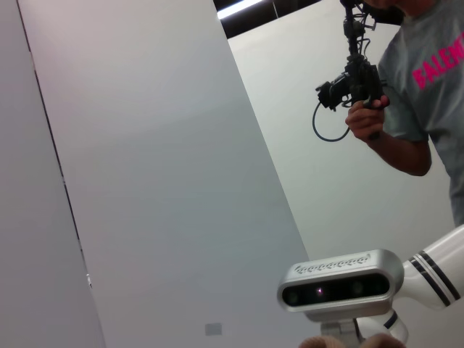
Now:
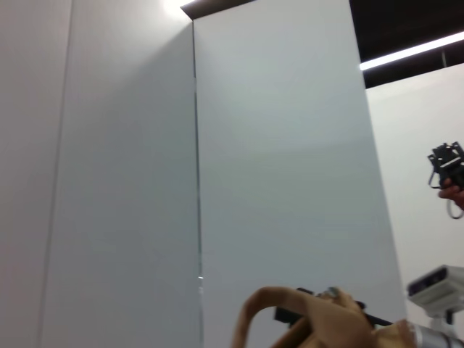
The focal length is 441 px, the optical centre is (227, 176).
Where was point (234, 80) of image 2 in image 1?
[81, 51]
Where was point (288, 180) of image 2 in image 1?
[168, 158]
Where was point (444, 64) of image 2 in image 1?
[276, 15]
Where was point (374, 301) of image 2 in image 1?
[277, 265]
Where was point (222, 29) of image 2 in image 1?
out of view
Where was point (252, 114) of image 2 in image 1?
[111, 89]
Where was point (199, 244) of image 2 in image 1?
[77, 249]
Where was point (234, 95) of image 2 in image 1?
[84, 68]
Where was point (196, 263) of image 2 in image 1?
[78, 272]
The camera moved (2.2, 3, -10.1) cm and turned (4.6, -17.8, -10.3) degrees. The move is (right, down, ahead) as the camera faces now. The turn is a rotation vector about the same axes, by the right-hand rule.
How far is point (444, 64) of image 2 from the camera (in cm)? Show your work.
Same point in image 1: (276, 15)
Lens distortion: small
Without the rotation = (276, 15) rotated by (-4.6, 17.8, 10.3) degrees = (449, 65)
Parallax in x = 449 - 444 = 5 px, too small to triangulate
Depth by eye ≈ 389.1 cm
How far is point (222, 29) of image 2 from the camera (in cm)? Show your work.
Same point in image 1: out of view, so can't triangulate
Depth by eye ≈ 116.4 cm
